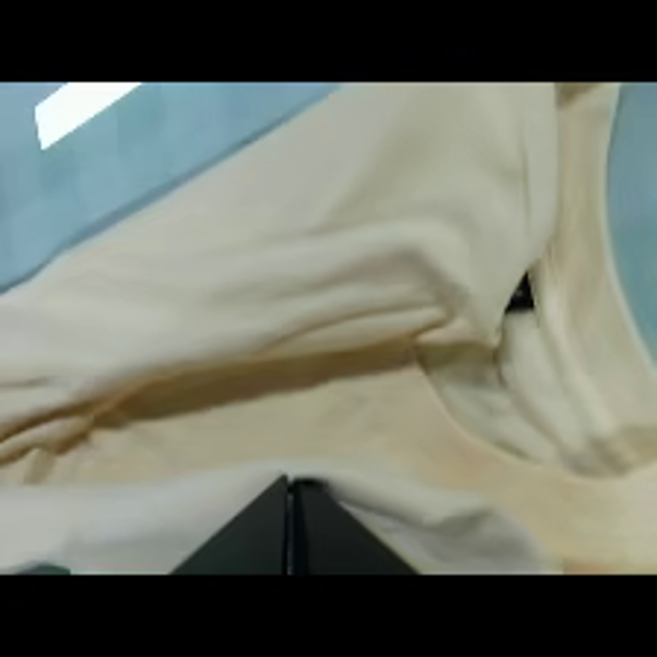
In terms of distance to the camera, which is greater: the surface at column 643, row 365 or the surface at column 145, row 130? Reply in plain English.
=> In this photo, of the surface at column 643, row 365 and the surface at column 145, row 130, the more distant one is the surface at column 145, row 130.
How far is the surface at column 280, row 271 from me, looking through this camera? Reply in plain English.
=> The depth of the surface at column 280, row 271 is 0.319 m.
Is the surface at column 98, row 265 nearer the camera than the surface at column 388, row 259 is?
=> no
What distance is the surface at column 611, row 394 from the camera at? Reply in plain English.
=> The distance from the camera to the surface at column 611, row 394 is 0.241 m.
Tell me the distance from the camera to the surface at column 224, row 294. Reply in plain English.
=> The camera is separated from the surface at column 224, row 294 by 0.339 m.
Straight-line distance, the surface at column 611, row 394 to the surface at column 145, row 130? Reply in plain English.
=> In the real scene, the surface at column 611, row 394 and the surface at column 145, row 130 are separated by 0.278 m, point to point.
